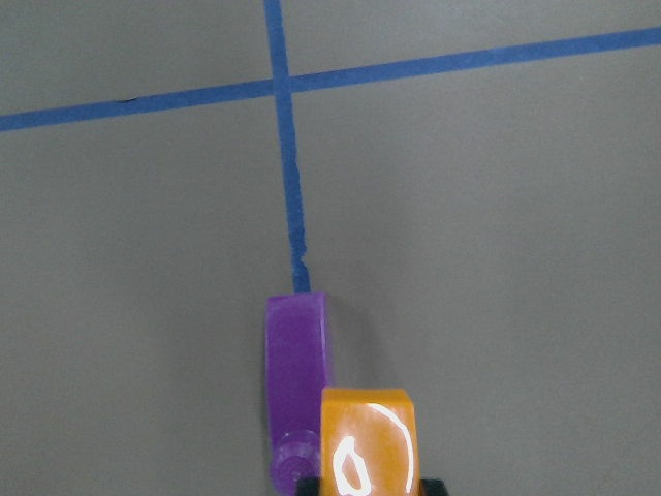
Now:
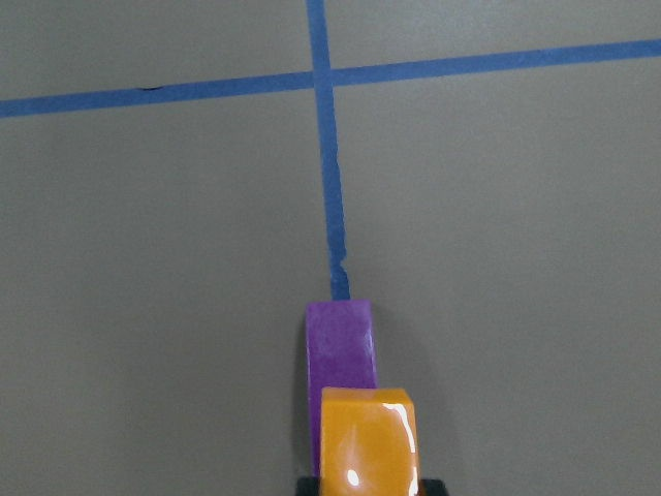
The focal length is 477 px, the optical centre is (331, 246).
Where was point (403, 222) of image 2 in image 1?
[358, 219]
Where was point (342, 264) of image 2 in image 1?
[302, 259]
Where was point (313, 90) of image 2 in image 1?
[273, 97]
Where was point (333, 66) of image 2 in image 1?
[291, 74]
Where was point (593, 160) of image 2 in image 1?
[536, 155]
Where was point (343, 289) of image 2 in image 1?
[304, 282]
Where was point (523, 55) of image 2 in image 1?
[470, 55]
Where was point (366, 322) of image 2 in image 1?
[318, 313]
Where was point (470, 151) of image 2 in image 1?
[420, 150]
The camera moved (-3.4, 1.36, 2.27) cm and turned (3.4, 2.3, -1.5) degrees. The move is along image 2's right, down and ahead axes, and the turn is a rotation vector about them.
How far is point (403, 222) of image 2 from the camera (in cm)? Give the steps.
In image 1: (358, 219)
Lens distortion: small
Corrected for the turn = (358, 219) rotated by (-3.4, -2.3, 1.5) degrees = (339, 248)
Disparity in x = 339 - 403 = -64 px
Pixels from centre = 339 - 331 = 8 px
Depth = (focal length * move right - pixels from centre * move ahead) / disparity = (477 * (-3.4) - 8 * 2.27) / (-64) = (-1621.8 - 18.16) / (-64) = -1639.96 / (-64) = 25.6 cm
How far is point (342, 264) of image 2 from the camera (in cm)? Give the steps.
In image 1: (302, 259)
Lens distortion: small
Corrected for the turn = (302, 259) rotated by (-3.4, -2.3, 1.5) degrees = (282, 286)
Disparity in x = 282 - 342 = -60 px
Pixels from centre = 282 - 331 = -49 px
Depth = (focal length * move right - pixels from centre * move ahead) / disparity = (477 * (-3.4) - (-49) * 2.27) / (-60) = (-1621.8 - (-111.23)) / (-60) = -1510.57 / (-60) = 25.2 cm
